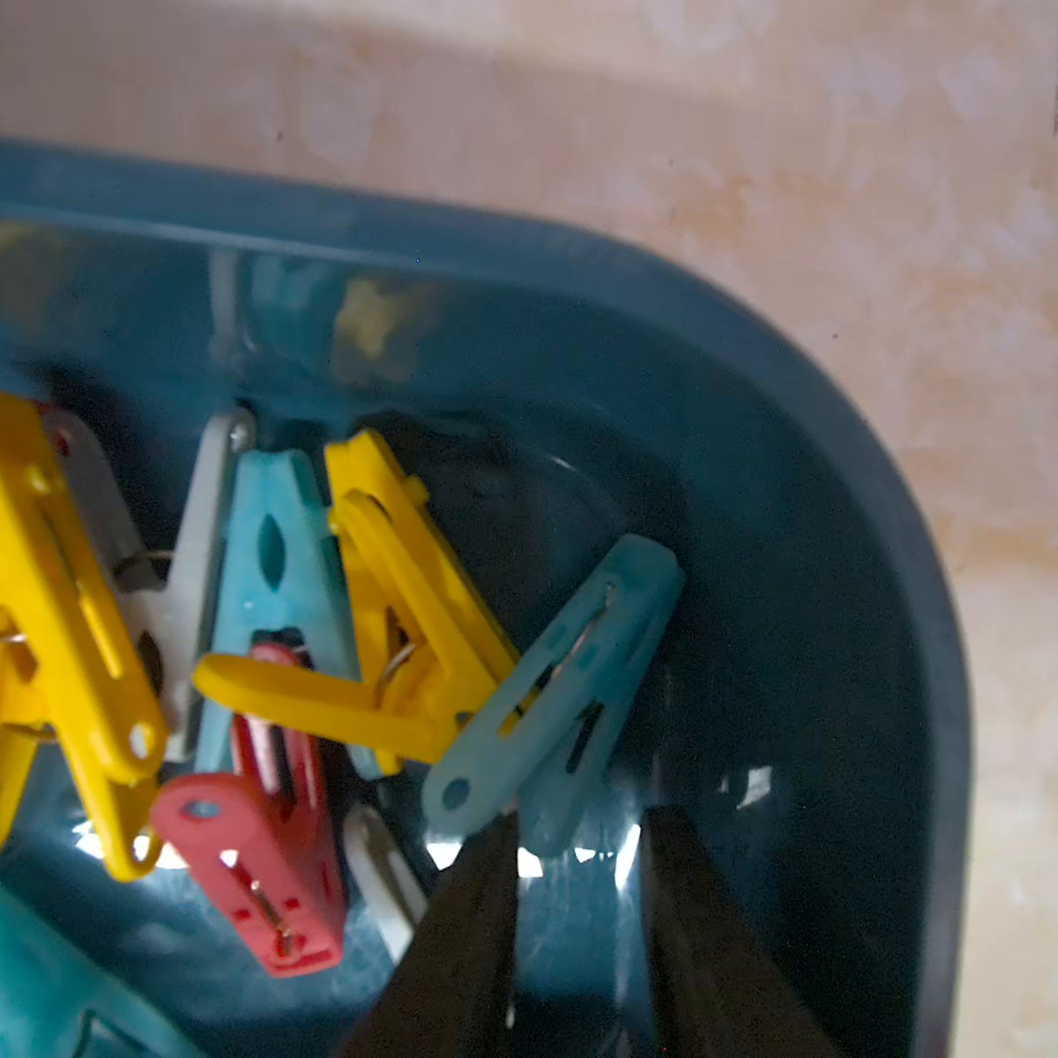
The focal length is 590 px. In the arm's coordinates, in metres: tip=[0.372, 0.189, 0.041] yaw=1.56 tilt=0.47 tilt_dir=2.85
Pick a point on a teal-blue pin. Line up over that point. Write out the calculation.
Teal-blue pin: at (555, 697)
Where the gripper would land: (570, 848)
Gap right in the picture ≈ -0.003 m
Gap up in the picture ≈ 0.024 m
Picture right, in the arm's axes = (cos(yaw), sin(yaw)) = (cos(1.56), sin(1.56)) = (0.011, 1.000)
Picture up, in the arm's axes = (-sin(yaw), cos(yaw)) = (-1.000, 0.011)
Move = gap right × picture right + gap up × picture up = -0.003 × (0.011, 1.000) + 0.024 × (-1.000, 0.011) = (-0.024, -0.003) m
Target = tip + move = (0.372, 0.189) + (-0.024, -0.003) = (0.348, 0.186) m
Distance to move = √((-0.024)² + (-0.003)²) = 0.024 m
Lined up before the move (within 0.02 m)? 0.024 ≥ 0.02, so no
